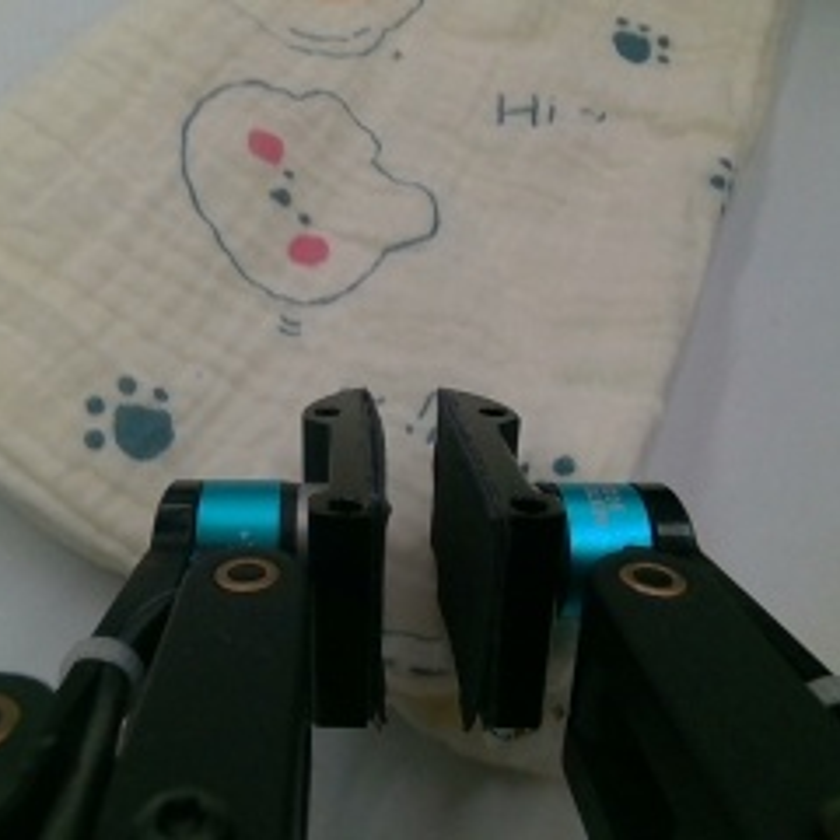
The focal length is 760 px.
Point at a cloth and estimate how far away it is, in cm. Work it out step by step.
Position in the image: (299, 201)
Endpoints: (33, 82), (664, 393)
Size in pixels = √((664 - 33)² + (393 - 82)²) = 703 px
True size ≈ 13.8 cm
Distance = focal length · true size / size in pixels = 760 · 13.8 / 703 = 14.9 cm
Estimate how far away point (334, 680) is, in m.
0.078
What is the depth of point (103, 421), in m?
0.122
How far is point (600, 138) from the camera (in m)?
0.178
